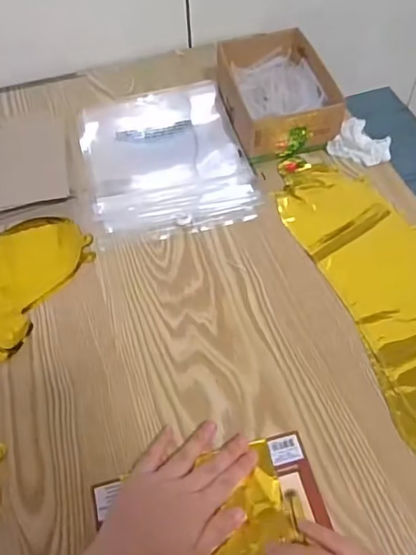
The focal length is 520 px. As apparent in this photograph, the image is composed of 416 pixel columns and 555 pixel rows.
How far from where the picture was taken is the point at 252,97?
0.731 meters

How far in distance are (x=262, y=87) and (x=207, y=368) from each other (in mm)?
425

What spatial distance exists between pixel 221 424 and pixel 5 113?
0.568 metres

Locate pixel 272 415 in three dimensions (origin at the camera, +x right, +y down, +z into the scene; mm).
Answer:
(61, 131, 491)

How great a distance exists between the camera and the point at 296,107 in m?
0.703

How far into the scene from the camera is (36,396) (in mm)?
509

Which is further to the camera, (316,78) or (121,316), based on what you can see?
(316,78)

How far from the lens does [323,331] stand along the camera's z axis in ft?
1.777

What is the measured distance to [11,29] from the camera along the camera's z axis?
30.54 inches

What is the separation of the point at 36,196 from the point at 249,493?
17.21 inches

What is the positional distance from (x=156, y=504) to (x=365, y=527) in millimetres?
176

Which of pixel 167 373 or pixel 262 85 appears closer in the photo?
pixel 167 373

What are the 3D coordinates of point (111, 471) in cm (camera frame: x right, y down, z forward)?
(-8.8, 17.6, 46.7)

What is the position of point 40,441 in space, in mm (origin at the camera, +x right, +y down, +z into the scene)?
(-158, 155, 483)

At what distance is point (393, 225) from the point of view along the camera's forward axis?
2.022 feet

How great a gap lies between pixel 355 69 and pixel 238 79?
556 mm

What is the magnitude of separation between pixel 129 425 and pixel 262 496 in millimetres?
139

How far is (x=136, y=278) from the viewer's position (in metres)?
0.587

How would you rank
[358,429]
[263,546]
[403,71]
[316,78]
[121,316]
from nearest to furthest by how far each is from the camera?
1. [263,546]
2. [358,429]
3. [121,316]
4. [316,78]
5. [403,71]

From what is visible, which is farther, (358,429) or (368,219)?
(368,219)

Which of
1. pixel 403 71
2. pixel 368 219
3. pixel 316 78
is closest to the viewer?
pixel 368 219

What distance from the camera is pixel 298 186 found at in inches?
26.60

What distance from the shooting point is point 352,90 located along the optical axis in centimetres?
121.6
